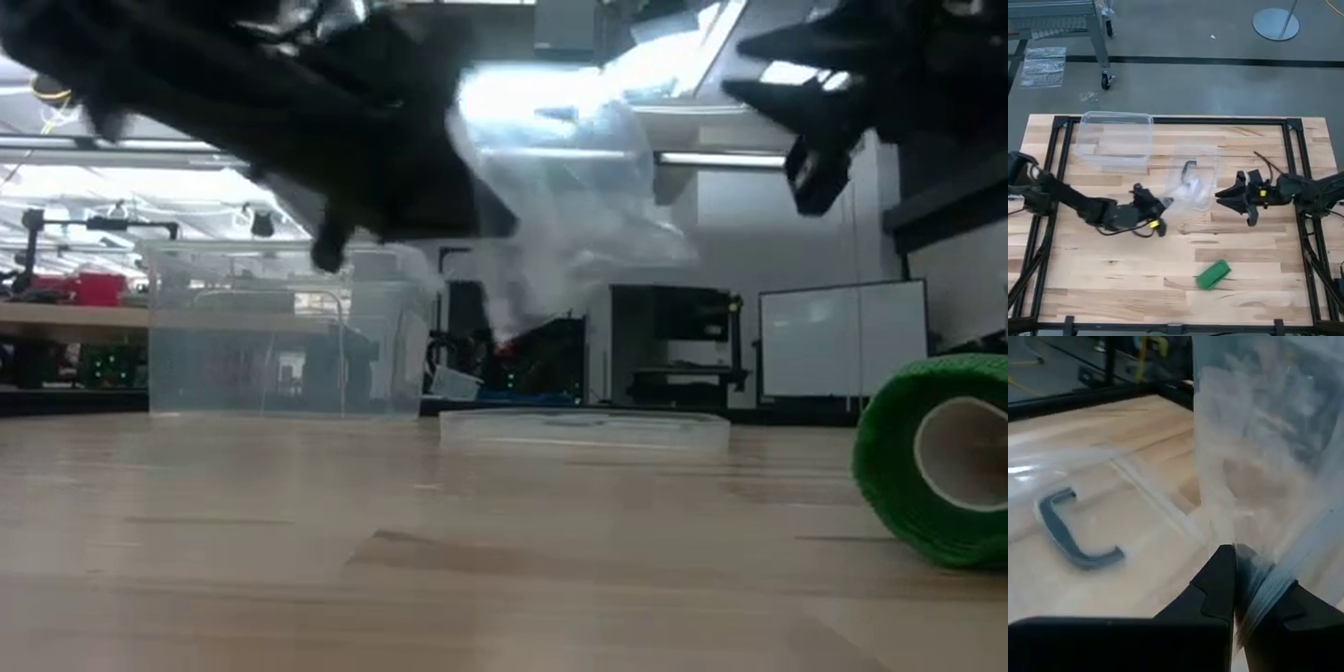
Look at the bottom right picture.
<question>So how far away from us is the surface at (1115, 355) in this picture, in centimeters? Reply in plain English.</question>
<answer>The surface at (1115, 355) is at a depth of 300.9cm.</answer>
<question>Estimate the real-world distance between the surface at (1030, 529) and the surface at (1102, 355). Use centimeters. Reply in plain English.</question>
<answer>The actual distance between the surface at (1030, 529) and the surface at (1102, 355) is close to 394.2cm.</answer>
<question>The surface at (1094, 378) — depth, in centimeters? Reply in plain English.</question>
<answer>The z-distance from the camera to the surface at (1094, 378) is 298.3cm.</answer>
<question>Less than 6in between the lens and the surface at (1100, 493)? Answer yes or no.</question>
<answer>no</answer>
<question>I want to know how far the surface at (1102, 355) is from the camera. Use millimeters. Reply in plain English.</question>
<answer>The surface at (1102, 355) lies at roughly 3701mm from the camera.</answer>
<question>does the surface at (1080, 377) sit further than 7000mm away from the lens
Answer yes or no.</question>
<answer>no</answer>
